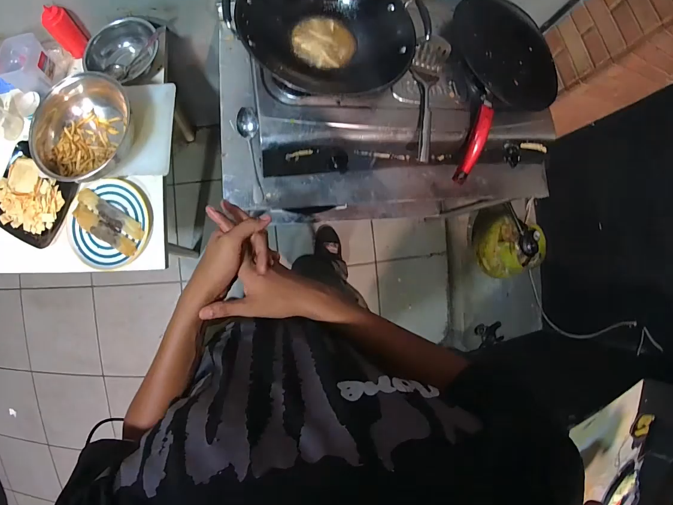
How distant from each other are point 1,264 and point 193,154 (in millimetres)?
963

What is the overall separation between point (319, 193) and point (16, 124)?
78.4 cm

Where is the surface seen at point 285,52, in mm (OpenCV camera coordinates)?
(-78, -357, 587)

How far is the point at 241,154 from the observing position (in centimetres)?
71.7

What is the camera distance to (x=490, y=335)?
152.0 centimetres

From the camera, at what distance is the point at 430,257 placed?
5.429 ft

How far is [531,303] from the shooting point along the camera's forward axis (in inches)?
64.34

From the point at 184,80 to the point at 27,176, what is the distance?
85.1 cm

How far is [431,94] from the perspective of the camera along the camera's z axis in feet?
2.233

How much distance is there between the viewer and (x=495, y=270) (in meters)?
1.414

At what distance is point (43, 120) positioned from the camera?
0.505 m

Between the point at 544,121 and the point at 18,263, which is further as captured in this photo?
the point at 544,121

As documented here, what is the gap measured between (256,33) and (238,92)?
17.7 cm

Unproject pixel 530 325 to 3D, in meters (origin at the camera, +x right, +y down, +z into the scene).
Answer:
(0.966, 0.361, 1.603)

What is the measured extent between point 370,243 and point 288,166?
95.2 centimetres

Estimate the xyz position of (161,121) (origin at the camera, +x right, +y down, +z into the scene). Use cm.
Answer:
(-33.1, -25.5, 62.2)

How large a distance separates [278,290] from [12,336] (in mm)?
1695

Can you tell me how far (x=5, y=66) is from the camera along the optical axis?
575mm

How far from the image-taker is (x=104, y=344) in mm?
1330

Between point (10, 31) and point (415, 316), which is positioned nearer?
point (10, 31)
